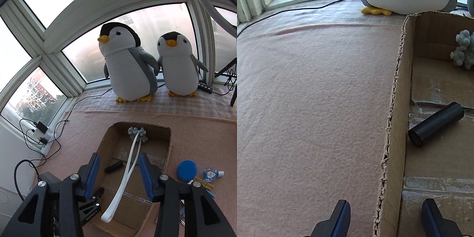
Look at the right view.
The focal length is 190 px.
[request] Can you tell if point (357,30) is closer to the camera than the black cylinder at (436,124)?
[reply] No.
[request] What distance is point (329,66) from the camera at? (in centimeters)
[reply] Somewhere near 22.8 centimeters.
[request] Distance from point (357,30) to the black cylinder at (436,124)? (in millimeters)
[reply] About 207 millimeters, straight-line.
